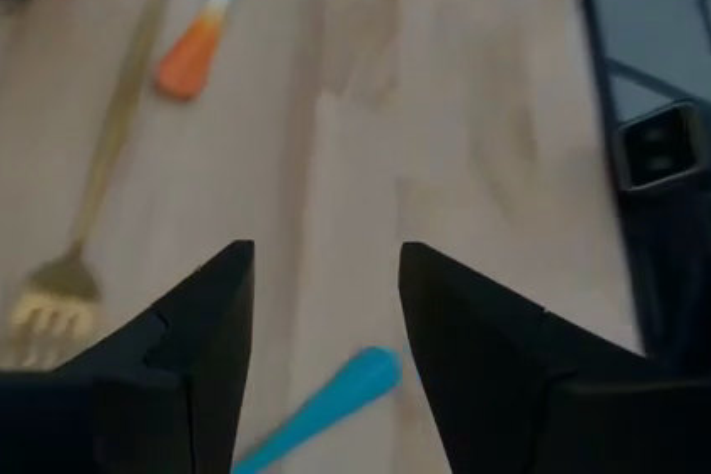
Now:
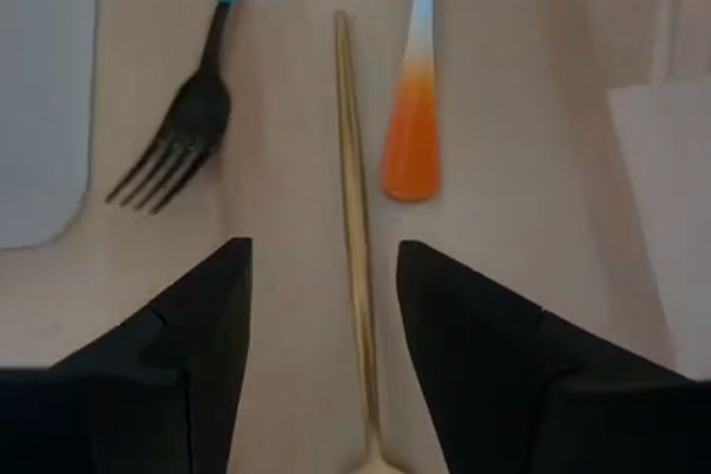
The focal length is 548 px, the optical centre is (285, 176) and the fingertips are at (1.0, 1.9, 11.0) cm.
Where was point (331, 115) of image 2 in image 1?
[134, 17]
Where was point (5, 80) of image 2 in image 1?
out of view
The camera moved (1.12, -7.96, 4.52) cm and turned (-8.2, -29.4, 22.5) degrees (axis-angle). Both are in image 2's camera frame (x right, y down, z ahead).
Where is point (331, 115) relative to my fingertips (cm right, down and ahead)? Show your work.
Same point in image 1: (134, 17)
Lens distortion: small
With the camera's turn undone = (134, 17) rotated by (8.2, 29.4, -22.5) degrees = (348, -48)
Parallax in y = -48 − 115 = -163 px
Pixels from centre = -48 − 176 = -224 px
Depth = (focal length × move down − pixels from centre × move ahead) ÷ parallax = (548 × (-7.96) − (-224) × 4.52) ÷ (-163) = (-4362.08 − (-1012.48)) ÷ (-163) = -3349.6 ÷ (-163) = 20.5 cm
Right of the camera = (x − centre x) × depth ÷ focal length = (331 − 285) × 20.5 ÷ 548 = 1.7 cm
Down from the camera = (y − centre y) × depth ÷ focal length = (115 − 176) × 20.5 ÷ 548 = -2.3 cm
From the fingertips = (right, down, depth) − fingertips = (1.7, -2.3, 20.5) − (1.0, 1.9, 11.0) = (0.7, -4.2, 9.5) cm
If I closed now, would that point be between the fingertips? no
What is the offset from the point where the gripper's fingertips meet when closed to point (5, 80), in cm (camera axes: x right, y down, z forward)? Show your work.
Same point in image 1: out of view, so can't triangulate
Depth by eye ≈ 17.4 cm
Right of the camera = (x − centre x) × depth ÷ focal length = (5 − 285) × 17.4 ÷ 548 = -8.9 cm
Down from the camera = (y − centre y) × depth ÷ focal length = (80 − 176) × 17.4 ÷ 548 = -3.0 cm
From the fingertips = (right, down, depth) − fingertips = (-8.9, -3.0, 17.4) − (1.0, 1.9, 11.0) = (-9.9, -4.9, 6.4) cm
If I closed now, would that point be between the fingertips? no
